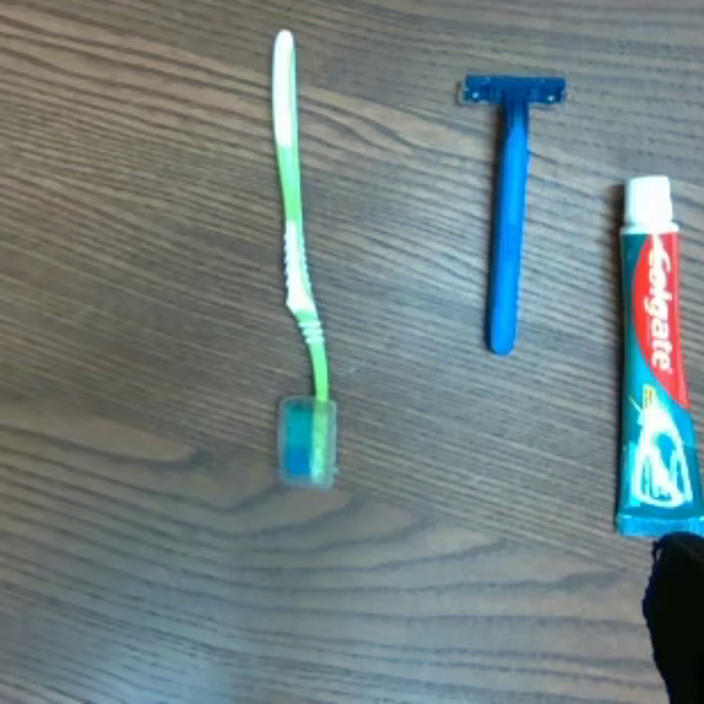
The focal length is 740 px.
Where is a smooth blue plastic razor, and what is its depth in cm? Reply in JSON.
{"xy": [514, 91], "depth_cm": 29.8}
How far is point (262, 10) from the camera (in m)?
0.32
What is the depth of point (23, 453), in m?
0.32
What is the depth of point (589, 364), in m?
0.31
